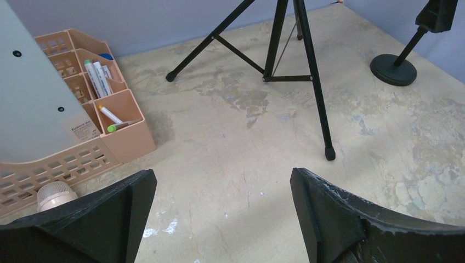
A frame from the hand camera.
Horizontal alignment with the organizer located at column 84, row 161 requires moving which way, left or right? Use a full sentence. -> Compared with the jaws, the organizer located at column 84, row 161 is off to the left.
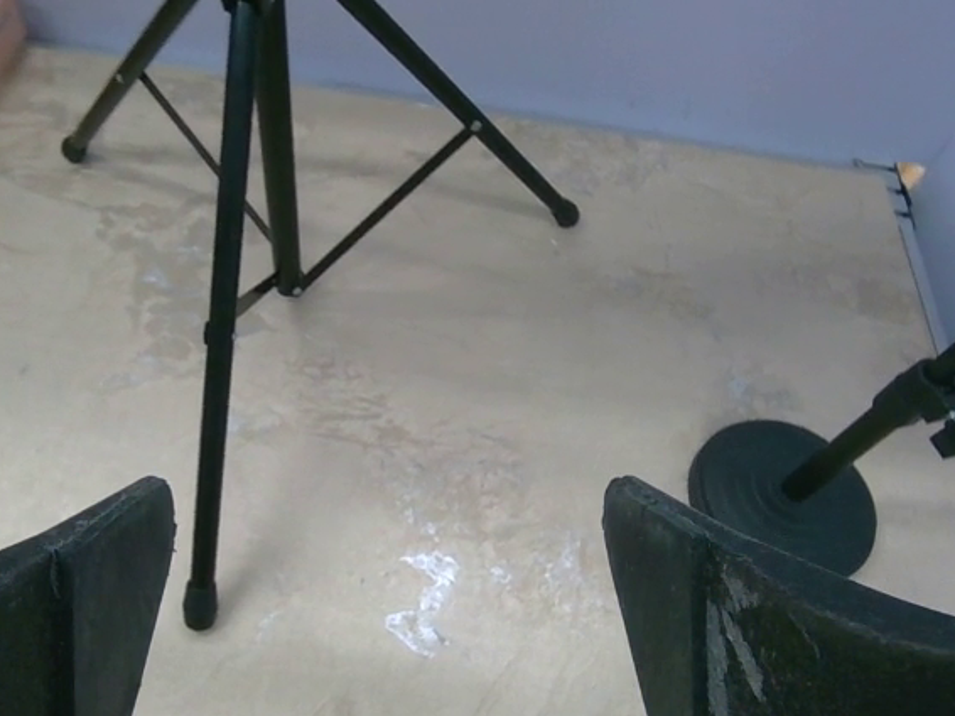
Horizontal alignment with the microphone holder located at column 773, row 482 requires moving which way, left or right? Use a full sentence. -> Compared with the jaws, the microphone holder located at column 773, row 482 is off to the right.
